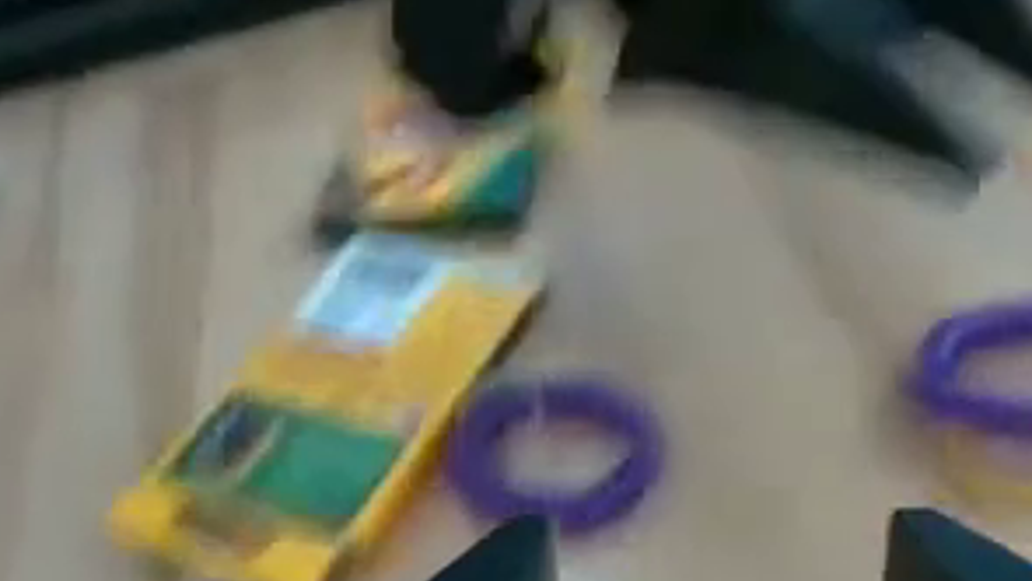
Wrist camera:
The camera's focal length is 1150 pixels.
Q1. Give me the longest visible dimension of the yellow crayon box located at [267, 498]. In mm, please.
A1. 116

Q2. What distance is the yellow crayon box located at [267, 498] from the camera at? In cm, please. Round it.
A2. 29

